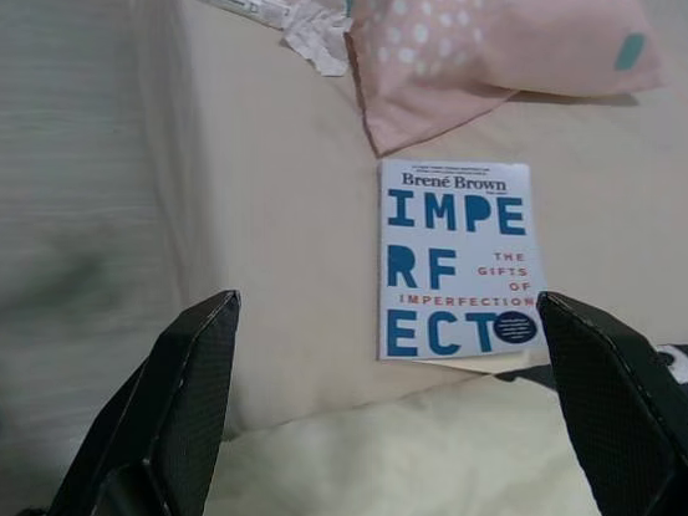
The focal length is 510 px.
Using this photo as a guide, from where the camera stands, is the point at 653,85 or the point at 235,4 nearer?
the point at 235,4

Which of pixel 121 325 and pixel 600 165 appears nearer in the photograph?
pixel 600 165

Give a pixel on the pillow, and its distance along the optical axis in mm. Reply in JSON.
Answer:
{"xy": [498, 23], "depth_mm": 519}

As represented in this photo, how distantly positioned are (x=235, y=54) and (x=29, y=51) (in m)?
0.637

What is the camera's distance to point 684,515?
69 mm

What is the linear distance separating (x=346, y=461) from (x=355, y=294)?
14.9 cm

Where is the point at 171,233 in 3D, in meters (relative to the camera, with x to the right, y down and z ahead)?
(-0.173, -0.024, 0.517)

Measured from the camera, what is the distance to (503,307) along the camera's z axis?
1.456 ft

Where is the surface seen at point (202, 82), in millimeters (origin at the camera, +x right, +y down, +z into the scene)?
(-135, -167, 488)

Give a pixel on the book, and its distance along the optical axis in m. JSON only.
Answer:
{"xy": [459, 260], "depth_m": 0.469}

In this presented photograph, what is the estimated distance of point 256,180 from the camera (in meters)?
0.462

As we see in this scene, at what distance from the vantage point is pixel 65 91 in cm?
91.7

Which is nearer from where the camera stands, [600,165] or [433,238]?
[433,238]

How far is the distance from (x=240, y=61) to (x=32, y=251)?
0.539m

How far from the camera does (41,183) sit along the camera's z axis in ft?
2.806

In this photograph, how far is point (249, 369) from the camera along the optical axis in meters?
0.392

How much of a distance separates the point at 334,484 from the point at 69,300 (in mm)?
657

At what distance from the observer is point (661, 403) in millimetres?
74

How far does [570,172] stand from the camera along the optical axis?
595mm
